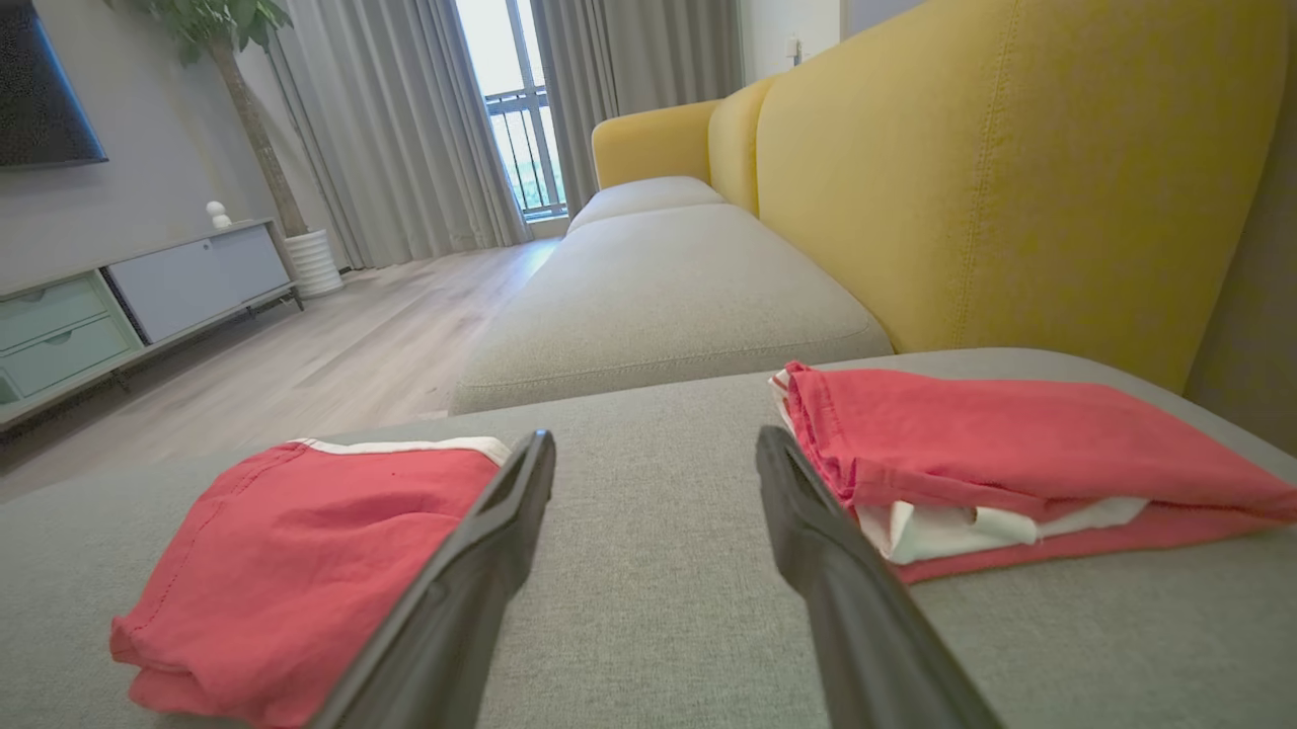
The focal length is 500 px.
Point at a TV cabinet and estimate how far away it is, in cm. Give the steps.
Location: (152, 294)
Edges: (110, 261), (149, 356)
Span in pixels = √((149 - 110)² + (356 - 261)²) = 103 px
Actual span ≈ 36.4 cm
Distance = focal length · actual span / span in pixels = 500 · 36.4 / 103 = 176.7 cm
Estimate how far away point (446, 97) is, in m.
3.224
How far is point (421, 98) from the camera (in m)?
3.230
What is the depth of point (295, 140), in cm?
315.3
